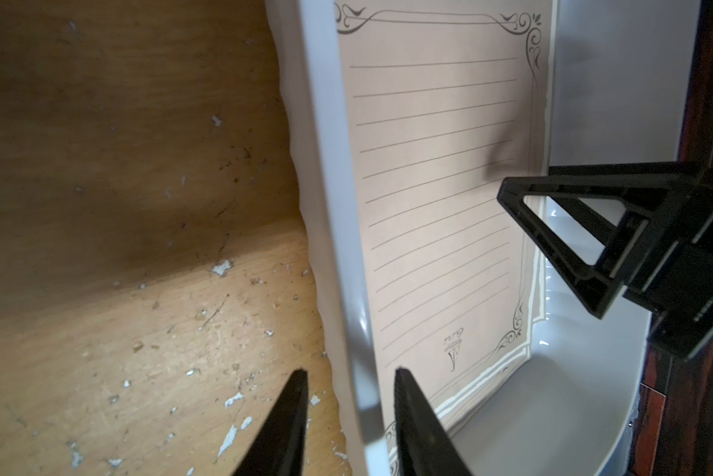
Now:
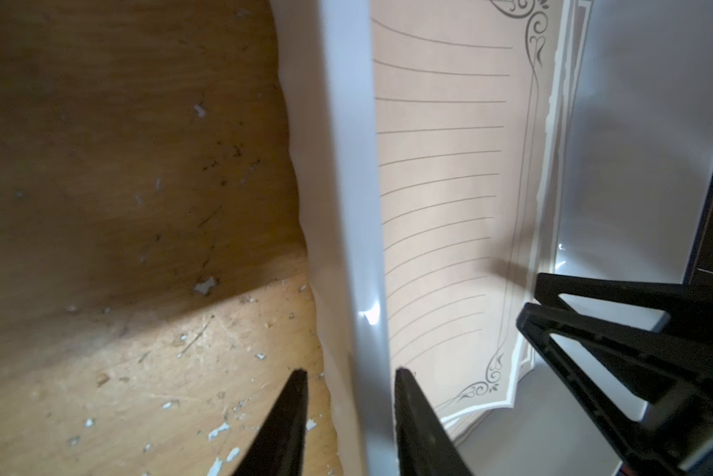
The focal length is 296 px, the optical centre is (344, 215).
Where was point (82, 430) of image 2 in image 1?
[121, 390]
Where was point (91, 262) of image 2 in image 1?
[130, 245]
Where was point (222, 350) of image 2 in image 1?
[236, 325]
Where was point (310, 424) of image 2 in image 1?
[314, 401]
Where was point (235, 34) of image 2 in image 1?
[244, 58]
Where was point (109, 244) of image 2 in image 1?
[145, 230]
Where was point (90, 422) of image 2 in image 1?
[127, 384]
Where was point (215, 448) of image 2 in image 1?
[231, 415]
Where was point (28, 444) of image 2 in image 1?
[78, 399]
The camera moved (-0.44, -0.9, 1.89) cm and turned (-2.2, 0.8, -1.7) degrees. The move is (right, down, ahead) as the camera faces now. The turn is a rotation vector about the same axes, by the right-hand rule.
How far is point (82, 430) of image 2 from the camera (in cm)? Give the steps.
In image 1: (121, 390)
Lens distortion: small, but non-square pixels can throw off triangulation
Estimated depth ≈ 9.6 cm
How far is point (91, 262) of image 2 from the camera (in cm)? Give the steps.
In image 1: (130, 245)
Lens distortion: small
Corrected for the turn = (130, 245) rotated by (2.2, -0.8, 1.7) degrees = (124, 227)
Parallax in y = 227 - 262 = -35 px
Pixels from centre = 227 - 215 = 12 px
Depth = (focal length * move down - pixels from centre * move ahead) / parallax = (296 * (-0.9) - 12 * 1.89) / (-35) = (-266.4 - 22.68) / (-35) = -289.08 / (-35) = 8.3 cm
